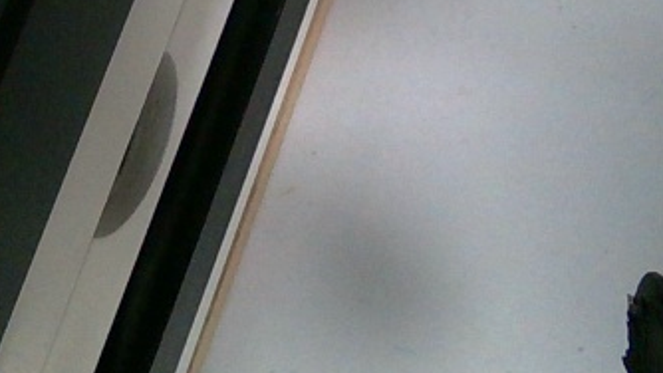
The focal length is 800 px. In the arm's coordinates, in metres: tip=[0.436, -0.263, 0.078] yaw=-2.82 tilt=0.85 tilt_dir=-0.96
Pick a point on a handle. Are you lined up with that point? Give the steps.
Handle: pixel (231, 110)
Spot straight below the gripper: (396, 302)
Gap right in the image ~ -0.013 m
Gap up in the image ~ 0.025 m
Image right, in the arm's axes = (cos(yaw), sin(yaw)) = (cos(-2.82), sin(-2.82)) = (-0.949, -0.316)
Image up, in the arm's axes = (-sin(yaw), cos(yaw)) = (0.316, -0.949)
Move = gap right * image right + gap up * image up = -0.013 * (-0.949, -0.316) + 0.025 * (0.316, -0.949) = (0.020, -0.020) m
Goal = tip + move = (0.436, -0.263) + (0.020, -0.020) = (0.456, -0.283) m
Length of the move = sqrt(0.020**2 + (-0.020)**2) = 0.028 m
Lined up (within 0.02 m)? 0.028 >= 0.02, so no
